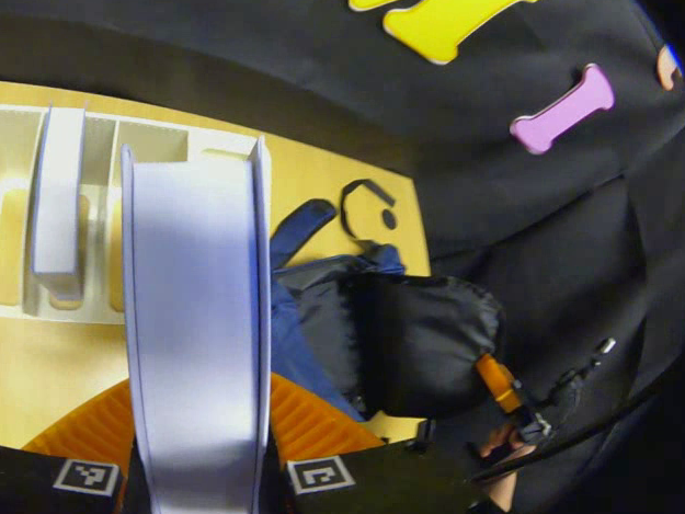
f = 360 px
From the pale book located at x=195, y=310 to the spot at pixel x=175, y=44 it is 46.2 centimeters.
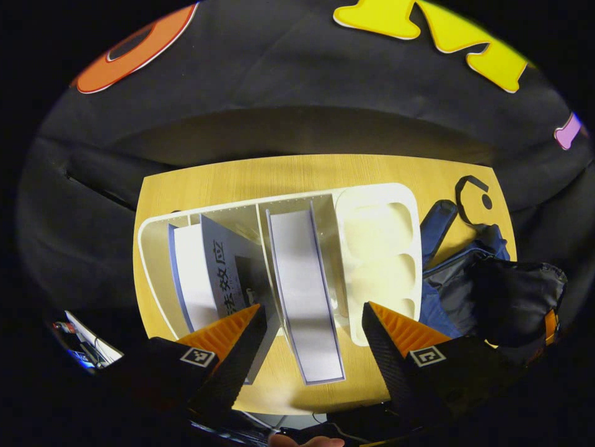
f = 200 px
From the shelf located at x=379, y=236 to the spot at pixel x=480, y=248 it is 30.0 centimeters.
